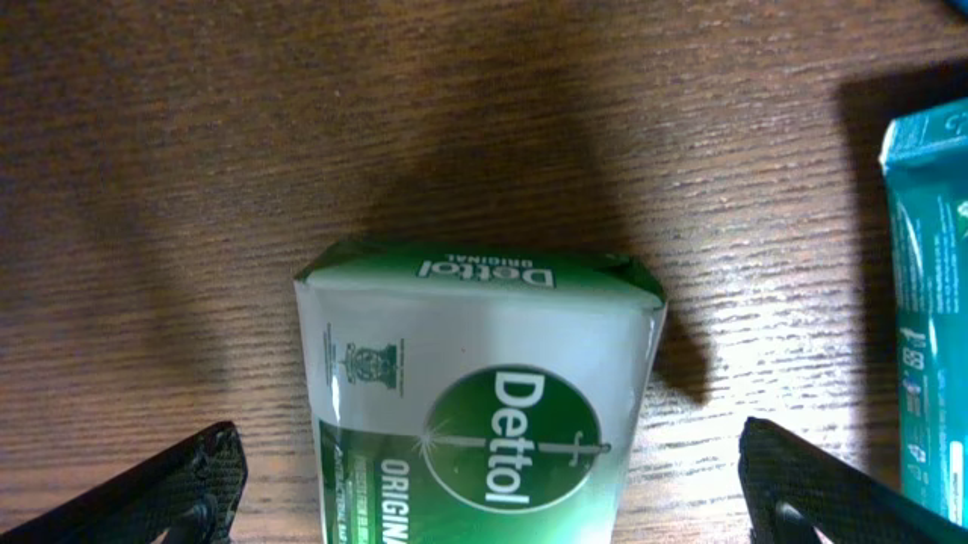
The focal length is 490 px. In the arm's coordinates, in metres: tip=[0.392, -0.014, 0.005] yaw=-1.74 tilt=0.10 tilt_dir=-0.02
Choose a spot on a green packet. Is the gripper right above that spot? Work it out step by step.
Green packet: at (478, 348)
Where the gripper would land: (478, 450)
Gap right in the image: about 0.000 m
Gap up in the image: about 0.029 m
Image right, in the arm's axes = (cos(yaw), sin(yaw)) = (cos(-1.74), sin(-1.74)) = (-0.168, -0.986)
Image up, in the arm's axes = (-sin(yaw), cos(yaw)) = (0.986, -0.168)
Move = gap right * image right + gap up * image up = 0.000 * (-0.168, -0.986) + 0.029 * (0.986, -0.168) = (0.029, -0.005) m
New position = tip + move = (0.392, -0.014) + (0.029, -0.005) = (0.421, -0.019) m
Length of the move = sqrt(0.029^2 + (-0.005)^2) = 0.029 m
Lined up (within 0.02 m)? 0.029 >= 0.02, so no
